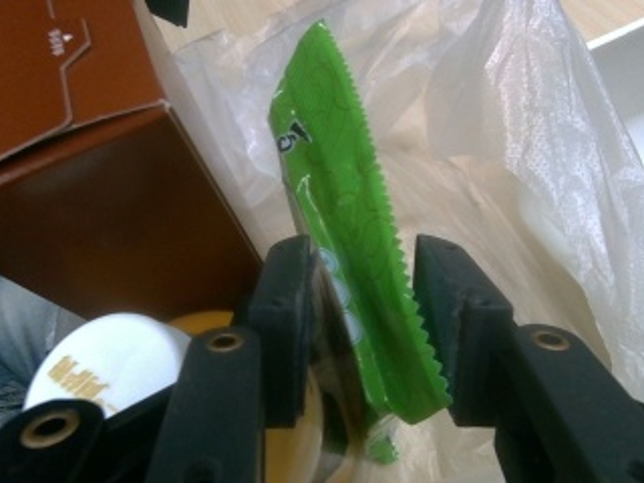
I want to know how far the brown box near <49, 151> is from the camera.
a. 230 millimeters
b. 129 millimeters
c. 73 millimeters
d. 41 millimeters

c. 73 millimeters

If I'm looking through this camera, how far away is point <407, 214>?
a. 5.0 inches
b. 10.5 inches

b. 10.5 inches

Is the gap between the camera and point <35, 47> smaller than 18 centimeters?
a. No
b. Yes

b. Yes

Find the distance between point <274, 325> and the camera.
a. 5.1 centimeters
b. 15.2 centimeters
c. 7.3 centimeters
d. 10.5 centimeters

c. 7.3 centimeters

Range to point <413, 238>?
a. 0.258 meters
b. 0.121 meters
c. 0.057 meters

a. 0.258 meters

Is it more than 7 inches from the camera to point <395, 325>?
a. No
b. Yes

a. No

